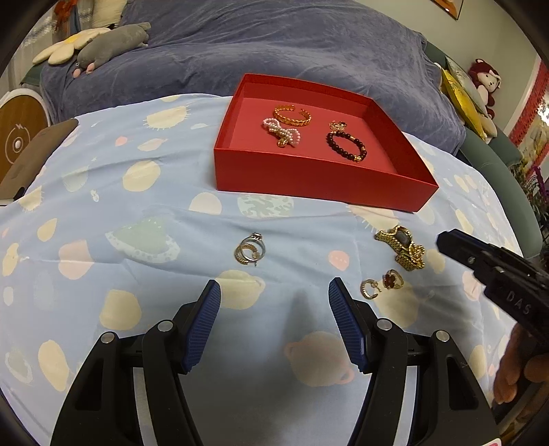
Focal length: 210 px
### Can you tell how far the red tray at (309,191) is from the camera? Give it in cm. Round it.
20 centimetres.

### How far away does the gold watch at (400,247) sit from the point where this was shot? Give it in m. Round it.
0.19 metres.

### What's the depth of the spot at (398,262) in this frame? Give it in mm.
183 millimetres.

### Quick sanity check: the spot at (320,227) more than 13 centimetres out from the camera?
Yes.

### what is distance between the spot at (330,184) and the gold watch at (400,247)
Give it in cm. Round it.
10 centimetres.

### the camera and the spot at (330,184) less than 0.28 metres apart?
Yes.

